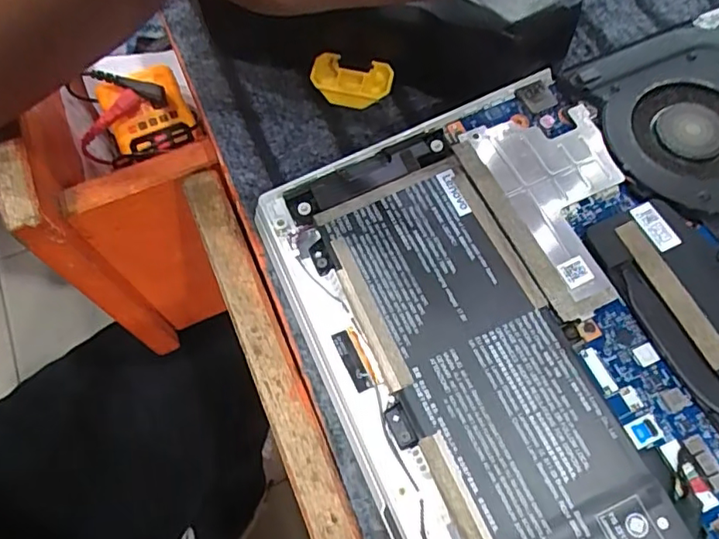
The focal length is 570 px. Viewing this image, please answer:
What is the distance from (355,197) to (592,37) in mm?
159

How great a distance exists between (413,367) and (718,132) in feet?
0.535

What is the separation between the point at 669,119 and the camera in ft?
0.786

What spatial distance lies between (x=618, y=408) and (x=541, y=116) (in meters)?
0.124

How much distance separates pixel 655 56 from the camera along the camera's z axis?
252mm

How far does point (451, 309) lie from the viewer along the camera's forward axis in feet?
0.691

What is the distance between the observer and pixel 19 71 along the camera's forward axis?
235mm

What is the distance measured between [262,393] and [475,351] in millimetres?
86

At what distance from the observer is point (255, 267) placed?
25.0cm

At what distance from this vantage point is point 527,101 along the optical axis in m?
0.254

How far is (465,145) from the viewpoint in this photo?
24.0 centimetres

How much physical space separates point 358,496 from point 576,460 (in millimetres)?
76

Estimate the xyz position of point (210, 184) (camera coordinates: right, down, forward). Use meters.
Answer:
(-0.069, -0.039, 0.266)

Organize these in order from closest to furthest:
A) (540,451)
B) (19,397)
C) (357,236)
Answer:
(540,451) < (357,236) < (19,397)

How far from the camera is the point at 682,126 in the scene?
237 mm

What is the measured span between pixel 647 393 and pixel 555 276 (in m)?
0.051

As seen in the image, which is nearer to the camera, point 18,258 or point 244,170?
point 244,170

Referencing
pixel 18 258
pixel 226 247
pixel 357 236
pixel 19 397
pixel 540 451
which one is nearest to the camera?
pixel 540 451

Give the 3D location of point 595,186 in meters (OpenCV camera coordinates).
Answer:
(0.094, -0.033, 0.229)

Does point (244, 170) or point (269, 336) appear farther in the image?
point (244, 170)

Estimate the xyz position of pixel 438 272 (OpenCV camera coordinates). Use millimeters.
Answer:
(30, 1, 217)

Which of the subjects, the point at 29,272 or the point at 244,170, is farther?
the point at 29,272

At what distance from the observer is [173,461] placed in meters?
0.476
